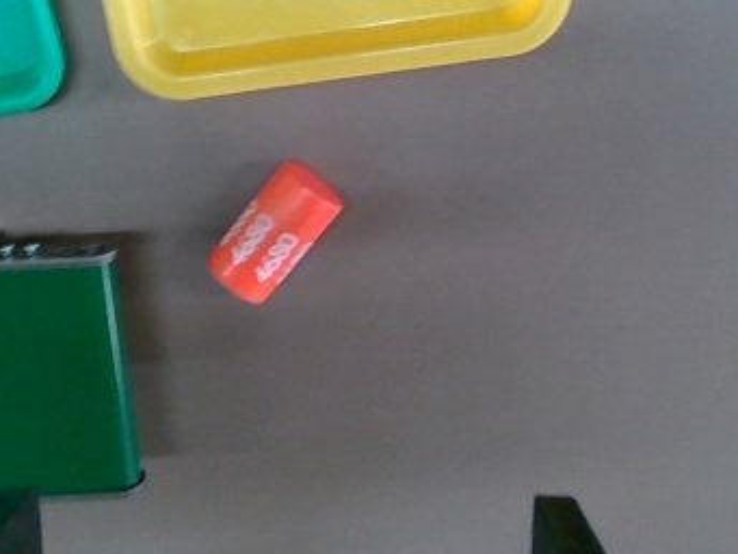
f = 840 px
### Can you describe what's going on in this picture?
A camera looks down on a plain grey surface where a red-orange cylinder with white "4680" lettering lies on its side. A yellow tray and the corner of a teal-green one show along the top, and a dark green box-shaped object sits at the left. Two dark gripper fingertips peek in at the bottom edge.

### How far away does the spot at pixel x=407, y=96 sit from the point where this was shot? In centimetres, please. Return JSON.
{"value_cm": 51.4}

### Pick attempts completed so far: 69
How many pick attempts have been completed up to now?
So far, 69 pick attempts have been completed.

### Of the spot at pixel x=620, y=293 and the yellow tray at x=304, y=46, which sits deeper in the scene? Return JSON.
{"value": "spot at pixel x=620, y=293"}

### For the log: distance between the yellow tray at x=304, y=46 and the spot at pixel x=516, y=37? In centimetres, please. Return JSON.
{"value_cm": 12.5}

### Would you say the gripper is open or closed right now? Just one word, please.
Open

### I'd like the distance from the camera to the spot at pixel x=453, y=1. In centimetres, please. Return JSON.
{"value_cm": 49.4}

